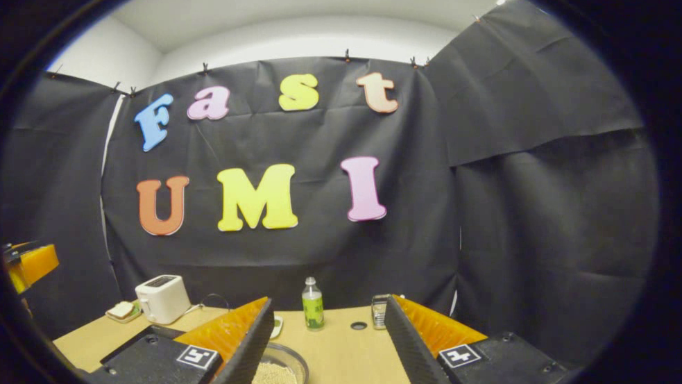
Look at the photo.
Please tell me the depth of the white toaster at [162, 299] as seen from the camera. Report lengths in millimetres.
483
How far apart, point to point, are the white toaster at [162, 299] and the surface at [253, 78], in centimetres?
125.0
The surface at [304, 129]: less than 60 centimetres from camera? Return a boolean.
false
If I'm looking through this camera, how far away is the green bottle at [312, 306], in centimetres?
57.5
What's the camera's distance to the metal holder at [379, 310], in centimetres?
57.8
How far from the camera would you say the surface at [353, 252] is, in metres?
0.905
